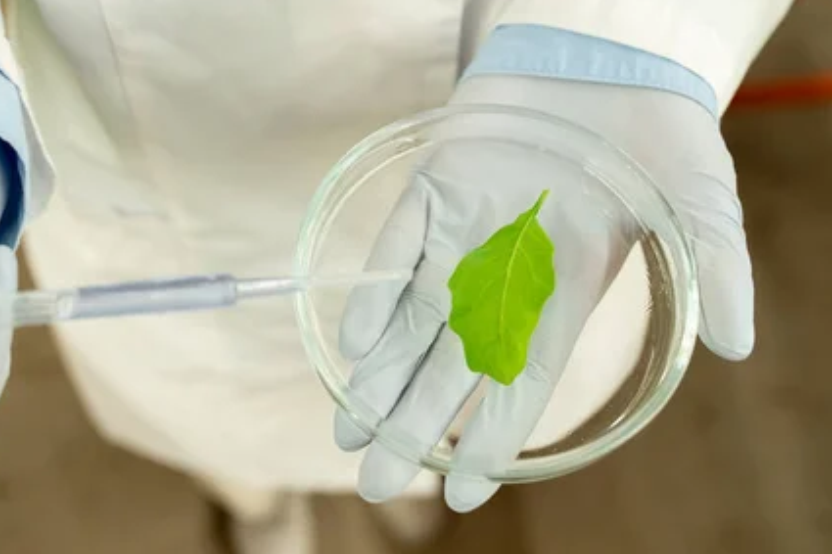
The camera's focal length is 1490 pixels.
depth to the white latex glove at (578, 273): 0.465 metres
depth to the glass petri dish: 0.485 metres
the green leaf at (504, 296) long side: 0.056 metres
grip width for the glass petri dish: 0.119 metres
